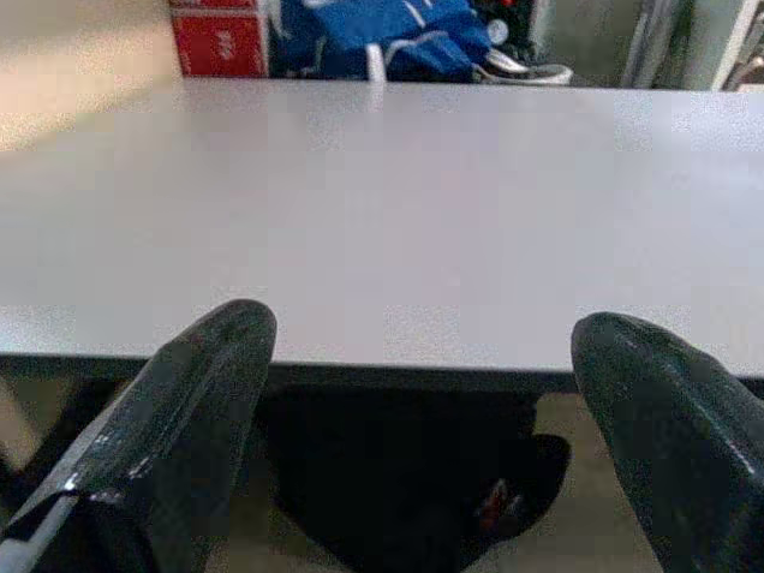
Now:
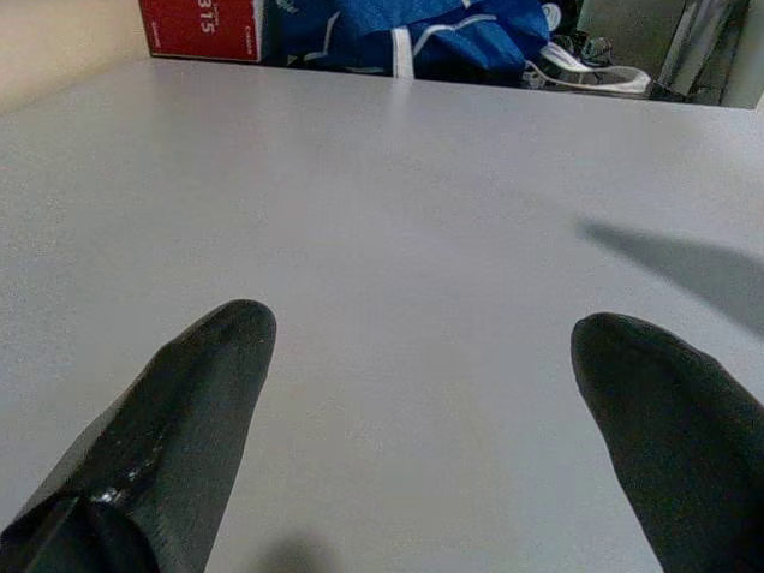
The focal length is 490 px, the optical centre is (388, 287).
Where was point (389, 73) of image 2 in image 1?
[366, 79]
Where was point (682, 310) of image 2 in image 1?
[519, 191]
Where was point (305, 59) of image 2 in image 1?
[301, 72]
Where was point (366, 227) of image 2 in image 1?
[341, 164]
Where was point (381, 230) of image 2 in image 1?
[349, 165]
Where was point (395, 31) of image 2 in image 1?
[369, 46]
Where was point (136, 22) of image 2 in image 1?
[172, 53]
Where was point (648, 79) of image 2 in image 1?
[570, 73]
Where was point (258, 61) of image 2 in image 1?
[266, 76]
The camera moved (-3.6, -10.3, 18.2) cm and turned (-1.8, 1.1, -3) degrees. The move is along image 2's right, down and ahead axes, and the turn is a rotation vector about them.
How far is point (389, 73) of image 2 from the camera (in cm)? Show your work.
Match in image 1: (366, 79)
Lens distortion: small
Without the rotation = (366, 79) rotated by (1.8, -1.1, 3) degrees = (368, 59)
Parallax in x = 368 - 389 = -21 px
Pixels from centre = 368 - 388 = -20 px
Depth = (focal length * move right - pixels from centre * move ahead) / parallax = (490 * (-3.6) - (-20) * 18.2) / (-21) = (-1764 - (-364)) / (-21) = -1400 / (-21) = 66.7 cm
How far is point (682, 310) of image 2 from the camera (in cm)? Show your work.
Match in image 1: (519, 191)
Lens distortion: small
Without the rotation = (519, 191) rotated by (1.8, -1.1, 3) degrees = (515, 182)
Parallax in x = 515 - 682 = -167 px
Pixels from centre = 515 - 388 = 127 px
Depth = (focal length * move right - pixels from centre * move ahead) / parallax = (490 * (-3.6) - 127 * 18.2) / (-167) = (-1764 - 2311.4) / (-167) = -4075.4 / (-167) = 24.4 cm
